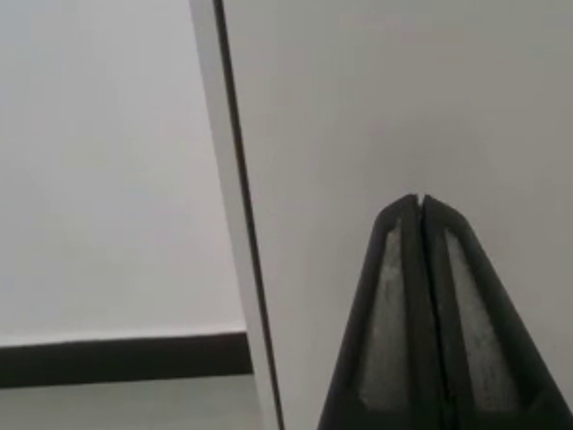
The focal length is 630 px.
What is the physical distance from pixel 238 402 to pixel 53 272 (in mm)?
218

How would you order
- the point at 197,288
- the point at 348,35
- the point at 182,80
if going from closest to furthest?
the point at 348,35
the point at 182,80
the point at 197,288

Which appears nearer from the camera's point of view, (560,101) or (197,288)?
(560,101)

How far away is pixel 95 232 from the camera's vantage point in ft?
1.90

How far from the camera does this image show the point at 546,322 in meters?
0.31

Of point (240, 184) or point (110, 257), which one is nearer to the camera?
point (240, 184)

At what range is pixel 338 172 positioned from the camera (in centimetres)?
25.2

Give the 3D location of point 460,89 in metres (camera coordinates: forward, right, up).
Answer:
(0.231, 0.064, 0.047)

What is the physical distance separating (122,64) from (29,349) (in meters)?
0.33

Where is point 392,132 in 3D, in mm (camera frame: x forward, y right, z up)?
(241, 41, 32)

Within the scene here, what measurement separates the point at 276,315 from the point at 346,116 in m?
0.11

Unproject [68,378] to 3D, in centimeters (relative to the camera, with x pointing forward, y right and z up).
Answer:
(67.7, -22.2, -17.0)

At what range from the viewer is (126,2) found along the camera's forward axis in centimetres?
46.0

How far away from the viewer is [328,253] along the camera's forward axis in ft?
0.91

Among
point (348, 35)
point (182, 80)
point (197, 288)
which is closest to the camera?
point (348, 35)

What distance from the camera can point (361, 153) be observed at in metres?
0.25

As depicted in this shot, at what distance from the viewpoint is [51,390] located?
2.249ft

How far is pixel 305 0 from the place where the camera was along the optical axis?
212mm

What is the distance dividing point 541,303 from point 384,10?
16.9 cm

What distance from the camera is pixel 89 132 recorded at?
52.1 centimetres

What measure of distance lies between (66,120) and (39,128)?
0.02 m

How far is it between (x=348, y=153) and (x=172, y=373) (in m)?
0.48
